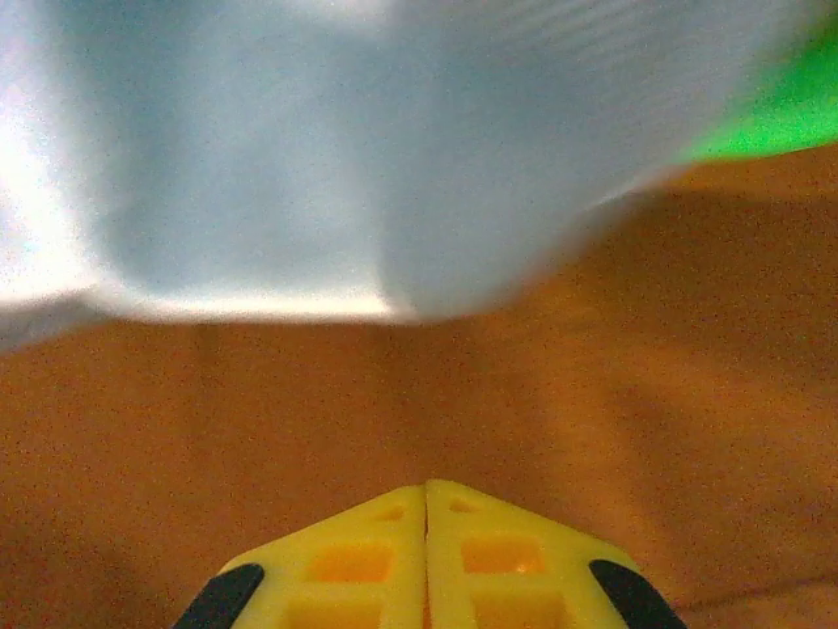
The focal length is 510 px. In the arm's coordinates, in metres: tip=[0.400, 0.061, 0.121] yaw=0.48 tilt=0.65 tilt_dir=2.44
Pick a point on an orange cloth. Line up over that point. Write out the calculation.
Orange cloth: at (263, 434)
Spot straight below the gripper: (503, 450)
Offset right in the picture ≈ -0.101 m
Offset up in the picture ≈ 0.006 m
Picture right, in the arm's axes = (cos(yaw), sin(yaw)) = (cos(0.48), sin(0.48)) = (0.887, 0.462)
Picture up, in the arm's axes = (-sin(yaw), cos(yaw)) = (-0.462, 0.887)
Move = offset right × picture right + offset up × picture up = -0.101 × (0.887, 0.462) + 0.006 × (-0.462, 0.887) = (-0.092, -0.041) m
Target = tip + move = (0.400, 0.061) + (-0.092, -0.041) = (0.308, 0.020) m
Length of the move = √((-0.092)² + (-0.041)²) = 0.101 m
Already lined up (within 0.02 m)? 0.101 ≥ 0.02, so no
